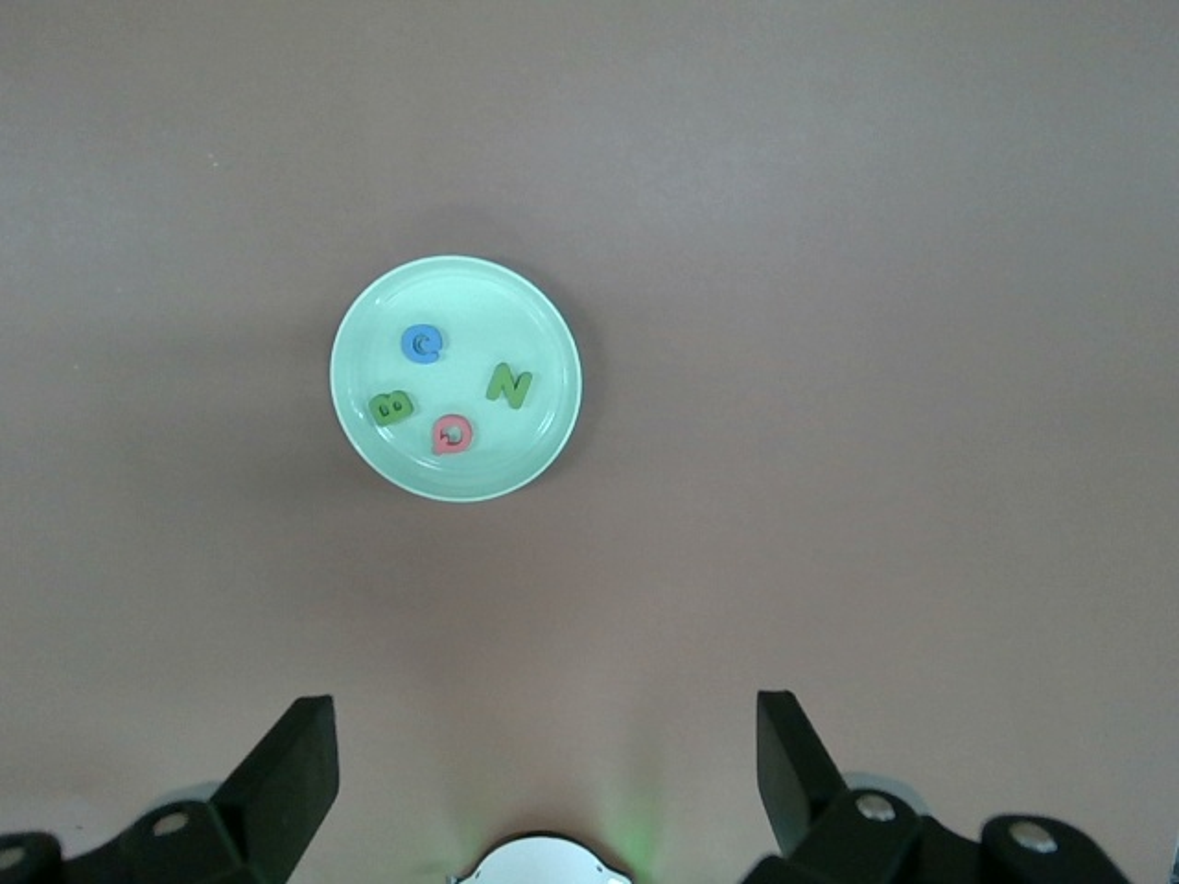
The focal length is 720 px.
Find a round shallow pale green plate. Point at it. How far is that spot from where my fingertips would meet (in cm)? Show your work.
Where the fingertips would meet: at (546, 704), depth ~ 16.4 cm
Round shallow pale green plate: at (455, 367), depth ~ 58.4 cm
Forward = object depth - fingertip depth = 58.4 - 16.4 = 42.0 cm
Right of the fingertips ~ -10.2 cm
Down from the fingertips ~ -12.3 cm
Distance = sqrt(forward**2 + right**2 + down**2) = sqrt(42.0**2 + (-10.2)**2 + (-12.3)**2) = 44.9 cm
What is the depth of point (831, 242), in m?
0.566
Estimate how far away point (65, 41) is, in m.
0.513
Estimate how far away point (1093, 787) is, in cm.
72.7
